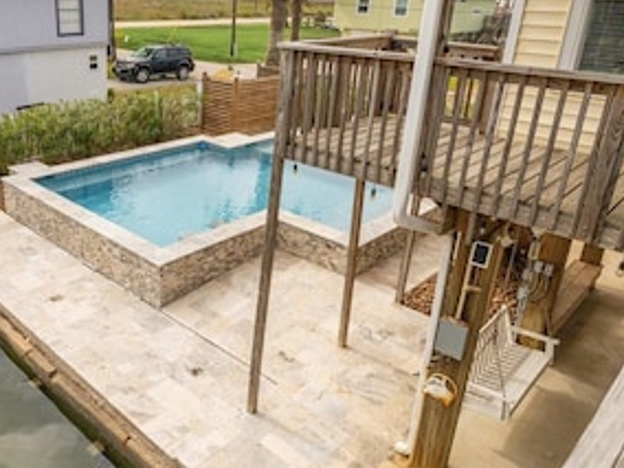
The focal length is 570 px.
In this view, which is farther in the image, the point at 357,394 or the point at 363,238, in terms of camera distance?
the point at 363,238

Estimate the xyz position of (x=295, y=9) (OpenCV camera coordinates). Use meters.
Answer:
(-0.78, -8.94, 22.52)

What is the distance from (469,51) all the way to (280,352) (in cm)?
400

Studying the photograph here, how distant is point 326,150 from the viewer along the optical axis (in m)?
5.10

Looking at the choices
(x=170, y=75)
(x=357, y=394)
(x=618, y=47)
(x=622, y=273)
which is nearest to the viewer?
(x=618, y=47)

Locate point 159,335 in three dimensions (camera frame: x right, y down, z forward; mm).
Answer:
(-1956, 1268, 7066)

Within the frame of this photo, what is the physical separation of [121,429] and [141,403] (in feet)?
1.06

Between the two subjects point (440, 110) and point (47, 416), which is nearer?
point (440, 110)

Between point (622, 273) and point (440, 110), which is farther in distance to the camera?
point (622, 273)

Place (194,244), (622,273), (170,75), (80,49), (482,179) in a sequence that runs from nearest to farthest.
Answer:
(482,179), (194,244), (622,273), (80,49), (170,75)

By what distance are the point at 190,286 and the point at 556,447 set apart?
4.44 meters

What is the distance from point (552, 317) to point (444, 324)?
3233 mm

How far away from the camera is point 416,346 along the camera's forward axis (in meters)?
7.59

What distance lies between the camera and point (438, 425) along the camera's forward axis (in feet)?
18.0

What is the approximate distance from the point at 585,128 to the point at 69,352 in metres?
5.74

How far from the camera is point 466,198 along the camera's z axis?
14.7ft

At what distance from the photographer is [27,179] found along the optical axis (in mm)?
9753

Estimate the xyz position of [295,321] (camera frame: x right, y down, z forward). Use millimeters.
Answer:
(-305, 1110, 7699)

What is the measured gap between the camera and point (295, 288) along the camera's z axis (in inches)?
334

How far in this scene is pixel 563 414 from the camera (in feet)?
22.8

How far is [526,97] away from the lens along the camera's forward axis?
601 centimetres

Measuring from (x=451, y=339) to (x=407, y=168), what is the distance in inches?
59.1

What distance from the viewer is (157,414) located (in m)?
5.83
